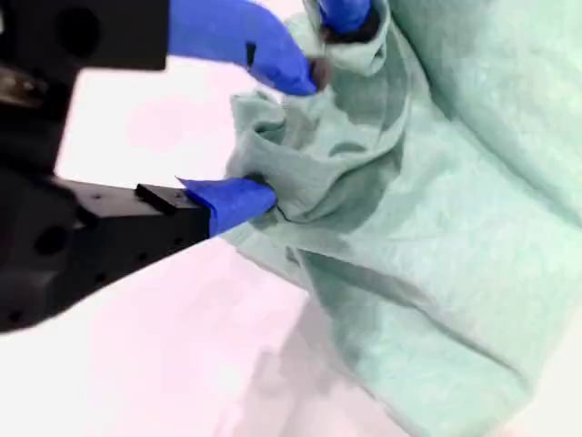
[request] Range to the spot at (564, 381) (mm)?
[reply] 93 millimeters.
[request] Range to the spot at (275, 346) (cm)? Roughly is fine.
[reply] 15 centimeters.
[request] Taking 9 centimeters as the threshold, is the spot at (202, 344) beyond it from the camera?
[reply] Yes.
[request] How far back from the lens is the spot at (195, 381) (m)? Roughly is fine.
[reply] 0.17 meters.
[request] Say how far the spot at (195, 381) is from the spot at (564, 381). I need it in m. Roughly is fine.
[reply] 0.15 meters.
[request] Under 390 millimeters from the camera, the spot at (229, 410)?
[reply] Yes.
